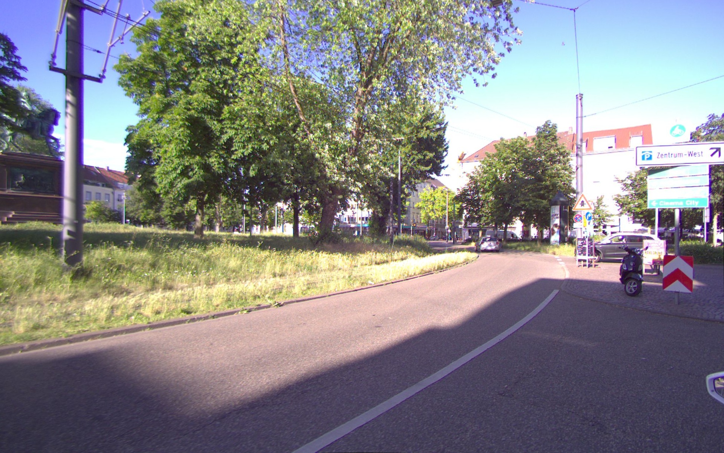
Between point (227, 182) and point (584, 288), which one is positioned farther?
point (227, 182)

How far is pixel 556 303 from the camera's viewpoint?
7681mm

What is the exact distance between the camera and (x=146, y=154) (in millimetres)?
22782

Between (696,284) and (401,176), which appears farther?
(401,176)

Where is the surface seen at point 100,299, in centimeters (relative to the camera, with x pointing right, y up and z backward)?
(-543, -138, -762)

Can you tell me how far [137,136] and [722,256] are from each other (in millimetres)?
33709

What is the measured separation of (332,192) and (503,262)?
361 inches

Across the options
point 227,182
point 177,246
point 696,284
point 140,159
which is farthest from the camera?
point 140,159

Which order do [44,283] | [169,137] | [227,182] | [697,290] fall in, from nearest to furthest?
[44,283], [697,290], [169,137], [227,182]

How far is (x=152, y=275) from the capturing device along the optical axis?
34.0 ft

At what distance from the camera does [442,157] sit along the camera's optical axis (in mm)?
52312

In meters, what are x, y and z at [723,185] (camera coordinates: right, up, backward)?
(23.86, 2.77, -24.69)

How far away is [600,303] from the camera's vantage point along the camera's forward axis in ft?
25.5

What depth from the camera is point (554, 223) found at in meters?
33.6

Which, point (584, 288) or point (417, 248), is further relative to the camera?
point (417, 248)

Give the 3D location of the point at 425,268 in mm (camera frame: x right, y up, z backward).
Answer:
(2356, -1472, -14404)

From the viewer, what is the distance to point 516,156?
48.3 metres

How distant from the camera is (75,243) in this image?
30.9 feet

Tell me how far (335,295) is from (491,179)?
4279cm

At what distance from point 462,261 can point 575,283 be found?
29.0 feet

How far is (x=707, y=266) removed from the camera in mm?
16881

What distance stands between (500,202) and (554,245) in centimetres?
1949

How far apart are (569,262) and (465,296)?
1139 centimetres
